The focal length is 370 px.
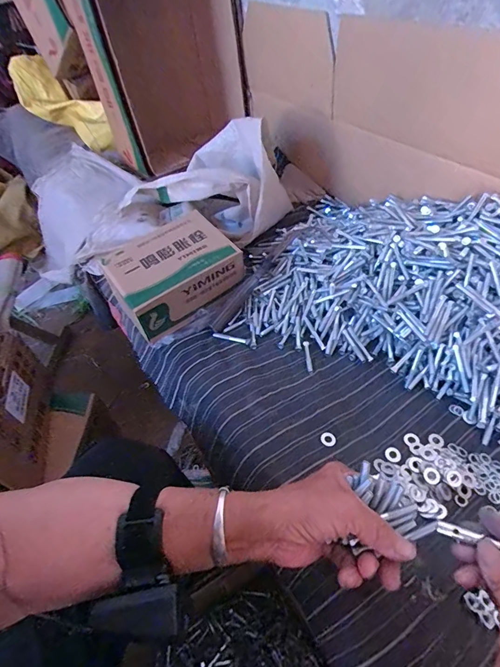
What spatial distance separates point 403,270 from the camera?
20.64 inches

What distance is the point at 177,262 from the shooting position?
1.788 feet

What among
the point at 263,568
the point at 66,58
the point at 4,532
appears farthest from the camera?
the point at 66,58

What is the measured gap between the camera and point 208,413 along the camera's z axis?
477mm

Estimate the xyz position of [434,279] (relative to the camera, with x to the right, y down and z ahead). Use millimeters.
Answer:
(246, -72, 494)

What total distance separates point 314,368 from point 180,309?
0.21 metres

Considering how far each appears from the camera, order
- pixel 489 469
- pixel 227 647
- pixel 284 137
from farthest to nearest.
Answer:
pixel 284 137
pixel 227 647
pixel 489 469

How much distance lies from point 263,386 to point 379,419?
0.15 metres

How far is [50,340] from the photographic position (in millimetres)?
1107

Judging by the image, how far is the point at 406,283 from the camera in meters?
0.52

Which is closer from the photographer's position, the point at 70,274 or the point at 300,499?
the point at 300,499

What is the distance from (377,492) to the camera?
319 mm

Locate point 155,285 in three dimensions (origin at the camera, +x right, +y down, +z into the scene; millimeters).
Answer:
(-131, -67, 516)

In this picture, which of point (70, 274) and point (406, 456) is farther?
point (70, 274)

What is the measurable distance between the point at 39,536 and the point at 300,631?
1.774 ft

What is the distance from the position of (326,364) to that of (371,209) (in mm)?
325

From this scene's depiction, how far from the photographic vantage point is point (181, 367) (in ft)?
1.76

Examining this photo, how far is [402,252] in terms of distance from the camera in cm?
52.3

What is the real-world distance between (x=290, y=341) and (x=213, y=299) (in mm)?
138

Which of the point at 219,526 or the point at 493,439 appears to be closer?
the point at 219,526

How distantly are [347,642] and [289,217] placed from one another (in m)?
0.76

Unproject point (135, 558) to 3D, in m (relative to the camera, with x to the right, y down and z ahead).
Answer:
(-0.088, 0.172, 0.284)

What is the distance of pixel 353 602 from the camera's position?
634mm
